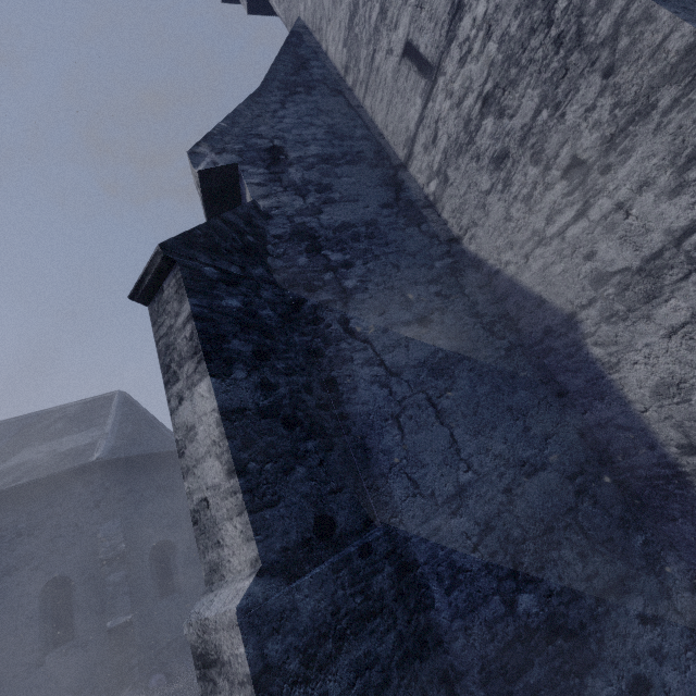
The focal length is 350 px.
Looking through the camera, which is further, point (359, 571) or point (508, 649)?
point (508, 649)

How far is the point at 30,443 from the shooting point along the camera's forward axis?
14117mm

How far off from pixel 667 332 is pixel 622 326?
0.32m

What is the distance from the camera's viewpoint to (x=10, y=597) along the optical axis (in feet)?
35.0

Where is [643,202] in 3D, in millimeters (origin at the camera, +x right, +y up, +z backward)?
(2267, 1115, -2672)

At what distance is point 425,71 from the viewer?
4.35m

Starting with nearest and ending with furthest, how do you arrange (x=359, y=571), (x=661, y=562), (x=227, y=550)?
1. (x=227, y=550)
2. (x=359, y=571)
3. (x=661, y=562)

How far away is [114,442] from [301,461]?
14749mm

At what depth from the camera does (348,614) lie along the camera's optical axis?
2150 mm

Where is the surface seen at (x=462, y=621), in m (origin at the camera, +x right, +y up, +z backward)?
(0.86, -2.05, -2.60)

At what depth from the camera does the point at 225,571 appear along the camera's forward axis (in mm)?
2121

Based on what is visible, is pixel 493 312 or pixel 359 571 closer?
pixel 359 571

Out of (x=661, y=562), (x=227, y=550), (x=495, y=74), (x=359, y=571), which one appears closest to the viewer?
(x=227, y=550)

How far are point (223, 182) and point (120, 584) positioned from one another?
12.3 meters

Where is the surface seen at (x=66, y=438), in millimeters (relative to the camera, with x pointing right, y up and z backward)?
(-11410, -3686, -14125)

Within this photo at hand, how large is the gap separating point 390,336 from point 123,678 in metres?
12.6

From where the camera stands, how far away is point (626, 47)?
2.52 m

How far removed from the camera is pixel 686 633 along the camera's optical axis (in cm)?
280

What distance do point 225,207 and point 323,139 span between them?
178cm

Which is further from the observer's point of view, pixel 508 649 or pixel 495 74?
pixel 495 74

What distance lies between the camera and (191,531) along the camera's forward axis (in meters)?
13.8

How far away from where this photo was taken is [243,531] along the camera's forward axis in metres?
2.06

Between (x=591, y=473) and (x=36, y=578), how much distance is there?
15582 millimetres
